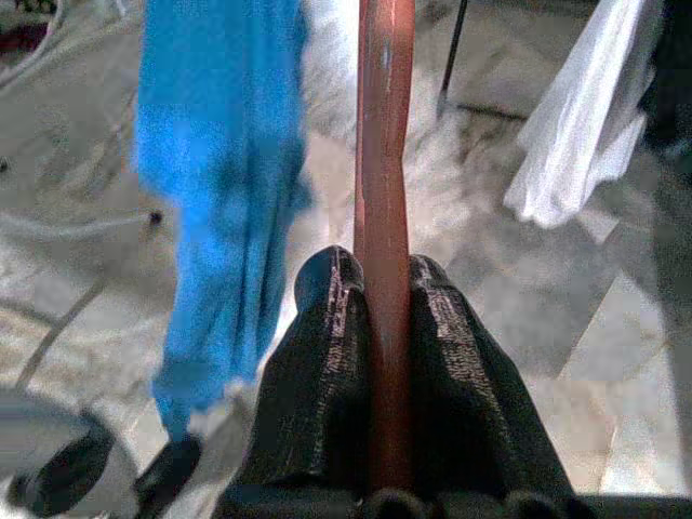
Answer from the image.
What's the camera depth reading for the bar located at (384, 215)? Approximately 8.5cm.
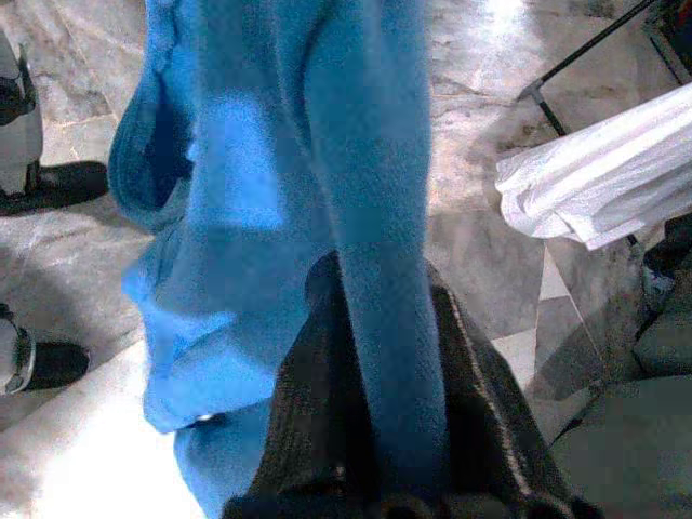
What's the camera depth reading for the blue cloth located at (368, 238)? Approximately 6.0cm.
